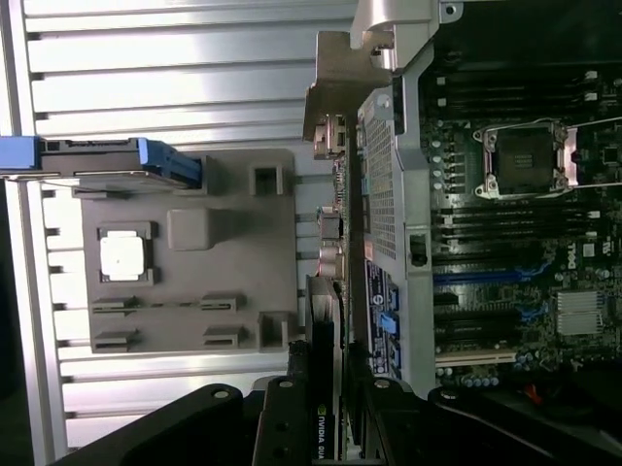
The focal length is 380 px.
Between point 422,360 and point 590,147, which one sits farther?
point 590,147

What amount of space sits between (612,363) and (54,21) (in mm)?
685

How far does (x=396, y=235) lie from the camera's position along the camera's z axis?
10.19 inches

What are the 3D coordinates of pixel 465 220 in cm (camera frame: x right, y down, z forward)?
(15.7, -1.7, 38.6)

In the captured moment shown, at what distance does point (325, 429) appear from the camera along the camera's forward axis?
0.439ft

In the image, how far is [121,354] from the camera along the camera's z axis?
1.356 ft

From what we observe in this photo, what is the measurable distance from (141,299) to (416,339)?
289 millimetres

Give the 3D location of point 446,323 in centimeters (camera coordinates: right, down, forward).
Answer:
(14.1, 9.0, 39.5)

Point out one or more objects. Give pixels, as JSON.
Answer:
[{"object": "silver end bracket", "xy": [340, 83]}]

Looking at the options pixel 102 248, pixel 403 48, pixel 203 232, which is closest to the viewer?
pixel 403 48

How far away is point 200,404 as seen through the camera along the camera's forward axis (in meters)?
0.09

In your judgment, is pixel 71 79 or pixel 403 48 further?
pixel 71 79

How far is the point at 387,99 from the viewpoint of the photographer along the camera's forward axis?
247 millimetres

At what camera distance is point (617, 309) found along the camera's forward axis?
1.304 ft

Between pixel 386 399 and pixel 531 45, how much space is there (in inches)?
13.88

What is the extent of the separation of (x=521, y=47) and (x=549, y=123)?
0.302 ft

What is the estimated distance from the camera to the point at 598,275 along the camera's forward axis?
15.49 inches

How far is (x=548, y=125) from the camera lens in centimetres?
38.2
